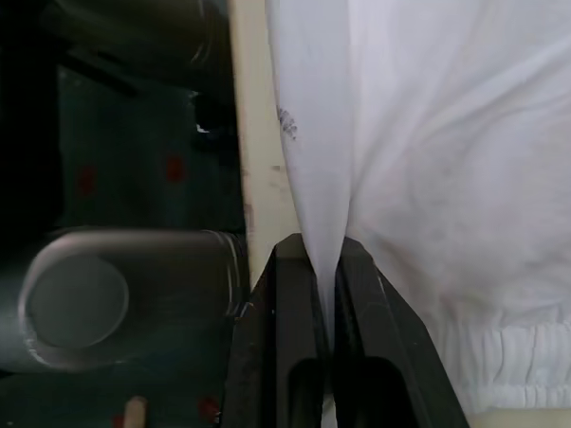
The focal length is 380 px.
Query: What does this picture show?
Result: A close-up of a dark gripper holding the edge of white fabric on a pale surface, with a dim, blurry area off to the left.
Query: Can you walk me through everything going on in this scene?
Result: Dark gripper fingers are pinching the edge of a white piece of fabric that has a gathered section near the bottom right. The fabric lies along the edge of a pale surface. To the left is a darker, blurry area with a greyish rounded object and a dark green background with a few reddish spots.
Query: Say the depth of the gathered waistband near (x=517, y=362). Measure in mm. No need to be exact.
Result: 97mm.
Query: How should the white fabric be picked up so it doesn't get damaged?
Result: Pinch an edge gently and lift slowly.
